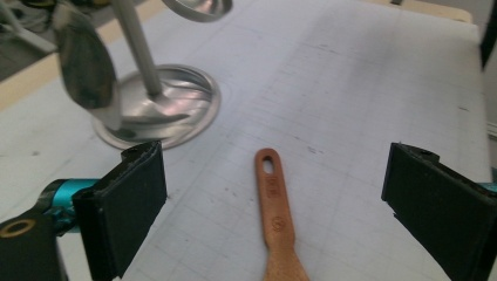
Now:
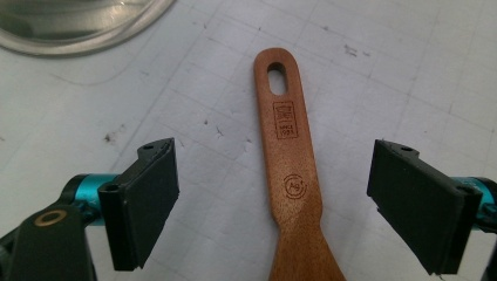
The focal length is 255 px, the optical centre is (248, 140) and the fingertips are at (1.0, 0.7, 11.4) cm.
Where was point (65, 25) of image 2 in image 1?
[151, 134]
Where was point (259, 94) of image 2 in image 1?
[257, 172]
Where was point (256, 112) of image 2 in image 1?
[256, 184]
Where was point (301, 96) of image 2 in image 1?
[282, 174]
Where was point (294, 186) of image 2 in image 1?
[278, 223]
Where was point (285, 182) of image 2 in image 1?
[272, 221]
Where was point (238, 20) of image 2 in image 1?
[246, 133]
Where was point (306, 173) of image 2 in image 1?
[285, 216]
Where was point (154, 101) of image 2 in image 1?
[196, 176]
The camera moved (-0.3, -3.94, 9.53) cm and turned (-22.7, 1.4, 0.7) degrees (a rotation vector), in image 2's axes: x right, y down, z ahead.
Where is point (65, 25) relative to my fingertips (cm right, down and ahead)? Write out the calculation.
In image 1: (151, 134)
Lens distortion: small
Corrected for the turn = (151, 134) rotated by (22.7, -1.4, -0.7) degrees = (133, 27)
Disparity in x = 133 - 65 = 68 px
Pixels from centre = 133 - 248 = -115 px
Depth = (focal length * move right - pixels from centre * move ahead) / disparity = (255 * (-0.3) - (-115) * 9.53) / 68 = (-76.5 - (-1095.95)) / 68 = 1019.45 / 68 = 15.0 cm
Right of the camera ≈ -10.9 cm
Down from the camera ≈ -6.9 cm
From the fingertips = (right, down, depth) - fingertips = (-10.9, -6.9, 15.0) - (1.0, 0.7, 11.4) = (-11.9, -7.6, 3.6) cm
Would the fingertips close on that exact spot? no
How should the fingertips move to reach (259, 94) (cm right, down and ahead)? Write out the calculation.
In image 1: (257, 172)
Lens distortion: small
Corrected for the turn = (257, 172) rotated by (22.7, -1.4, -0.7) degrees = (251, 69)
Disparity in y = 69 - 94 = -25 px
Pixels from centre = 69 - 140 = -71 px
Depth = (focal length * move down - pixels from centre * move ahead) / disparity = (255 * (-3.94) - (-71) * 9.53) / (-25) = (-1004.7 - (-676.63)) / (-25) = -328.07 / (-25) = 13.1 cm
Right of the camera = (x - centre x) * depth / focal length = (259 - 248) * 13.1 / 255 = 0.6 cm
Down from the camera = (y - centre y) * depth / focal length = (94 - 140) * 13.1 / 255 = -2.4 cm
From the fingertips = (right, down, depth) - fingertips = (0.6, -2.4, 13.1) - (1.0, 0.7, 11.4) = (-0.4, -3.1, 1.7) cm
Would the fingertips close on that exact spot? no
